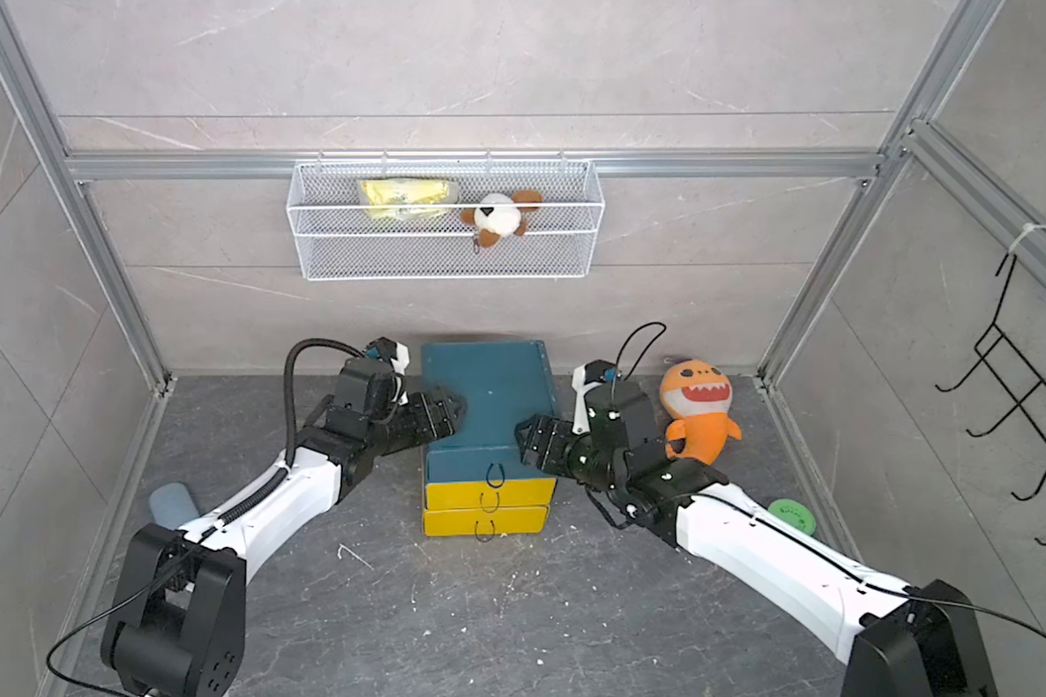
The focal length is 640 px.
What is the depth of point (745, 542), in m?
0.54
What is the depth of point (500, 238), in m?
0.88
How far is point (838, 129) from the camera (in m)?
0.92
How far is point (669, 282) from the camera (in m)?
1.11
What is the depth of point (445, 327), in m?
1.17
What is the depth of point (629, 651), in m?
0.89
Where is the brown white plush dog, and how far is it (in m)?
(496, 217), 0.865 m
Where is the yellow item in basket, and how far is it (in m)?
(384, 199), 0.855 m
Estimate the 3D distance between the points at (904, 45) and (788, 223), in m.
0.26
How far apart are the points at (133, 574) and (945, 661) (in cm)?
61.5
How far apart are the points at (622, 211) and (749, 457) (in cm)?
47.4
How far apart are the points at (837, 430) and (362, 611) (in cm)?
85.5
